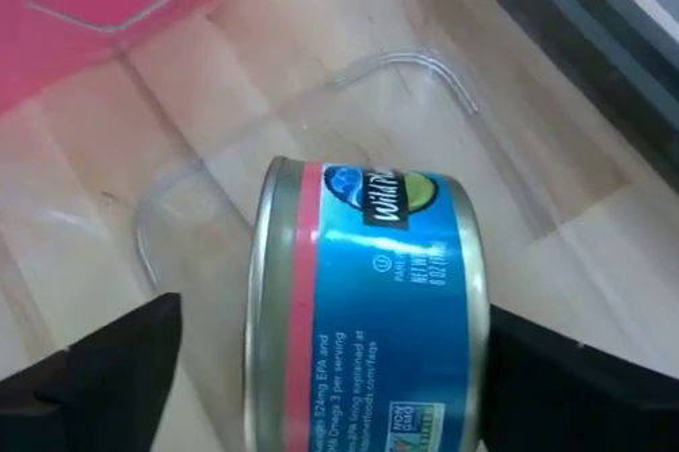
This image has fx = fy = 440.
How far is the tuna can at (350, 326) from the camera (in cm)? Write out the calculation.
Physical size ≈ 4.5 cm
Edge pixels: (245, 320), (486, 336)
Apparent size = √((486 − 245)² + (336 − 320)²) = 242 px
Depth = focal length × physical size / apparent size = 440 × 4.5 / 242 = 8.2 cm
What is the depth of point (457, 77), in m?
0.17
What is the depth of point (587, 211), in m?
0.15
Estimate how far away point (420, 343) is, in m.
0.08
